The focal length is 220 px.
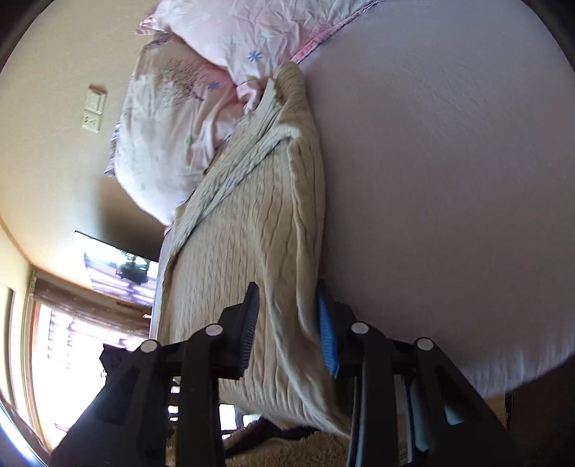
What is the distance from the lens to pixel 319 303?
0.102m

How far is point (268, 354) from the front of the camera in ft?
0.427

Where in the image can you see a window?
(72, 352)

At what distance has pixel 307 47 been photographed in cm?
28.2

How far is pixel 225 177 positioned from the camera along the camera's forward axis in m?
0.301

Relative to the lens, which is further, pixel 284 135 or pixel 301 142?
pixel 284 135

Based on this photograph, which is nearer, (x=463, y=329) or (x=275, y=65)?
(x=463, y=329)

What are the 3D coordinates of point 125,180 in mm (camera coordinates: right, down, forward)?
(-516, -170, 550)

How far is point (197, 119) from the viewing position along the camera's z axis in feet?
1.292

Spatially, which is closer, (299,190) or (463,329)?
(463,329)

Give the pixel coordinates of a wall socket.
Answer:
(94, 108)

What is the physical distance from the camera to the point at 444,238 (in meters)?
0.081

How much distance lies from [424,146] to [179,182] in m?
0.545

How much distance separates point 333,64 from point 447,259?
0.259 m

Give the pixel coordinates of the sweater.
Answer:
[252, 223]

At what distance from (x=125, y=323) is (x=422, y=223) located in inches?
135.32

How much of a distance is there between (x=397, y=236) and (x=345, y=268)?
0.116 ft

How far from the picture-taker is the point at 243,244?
0.208 metres

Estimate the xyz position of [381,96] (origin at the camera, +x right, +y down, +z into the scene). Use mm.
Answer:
(72, -105, 133)

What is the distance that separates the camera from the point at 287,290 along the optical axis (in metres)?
0.123
